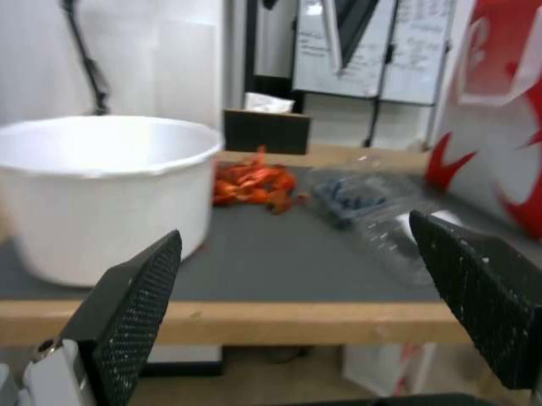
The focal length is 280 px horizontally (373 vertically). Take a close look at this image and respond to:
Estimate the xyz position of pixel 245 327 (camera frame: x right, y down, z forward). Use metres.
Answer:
(-0.022, 0.083, 0.242)

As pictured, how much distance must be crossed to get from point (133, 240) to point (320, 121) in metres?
2.77

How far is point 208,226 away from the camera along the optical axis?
1.202 feet

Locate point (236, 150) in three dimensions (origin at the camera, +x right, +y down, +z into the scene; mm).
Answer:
(-87, -102, 709)

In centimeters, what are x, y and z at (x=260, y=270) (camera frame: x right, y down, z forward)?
(-1.1, 5.5, 29.9)

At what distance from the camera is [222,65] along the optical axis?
802mm

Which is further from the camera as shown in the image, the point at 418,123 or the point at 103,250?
the point at 418,123

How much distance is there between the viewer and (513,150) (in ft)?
1.45

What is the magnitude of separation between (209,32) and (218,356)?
35.41 inches

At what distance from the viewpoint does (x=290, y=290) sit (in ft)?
0.91

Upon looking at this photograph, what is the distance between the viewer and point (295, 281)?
0.29 meters

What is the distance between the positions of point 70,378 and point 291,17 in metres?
2.69

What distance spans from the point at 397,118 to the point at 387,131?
0.14 metres

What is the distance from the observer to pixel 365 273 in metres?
0.31

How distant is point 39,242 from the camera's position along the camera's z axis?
22.2 centimetres

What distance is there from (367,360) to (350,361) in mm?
73

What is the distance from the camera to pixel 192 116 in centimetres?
79.4

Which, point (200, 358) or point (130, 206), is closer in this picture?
point (130, 206)

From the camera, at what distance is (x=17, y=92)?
0.76 meters

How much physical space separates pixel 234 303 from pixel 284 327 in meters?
0.05

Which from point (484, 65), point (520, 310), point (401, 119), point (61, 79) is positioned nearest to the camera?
point (520, 310)

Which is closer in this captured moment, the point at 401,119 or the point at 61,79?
the point at 61,79

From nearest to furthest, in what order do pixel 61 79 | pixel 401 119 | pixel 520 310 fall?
pixel 520 310
pixel 61 79
pixel 401 119
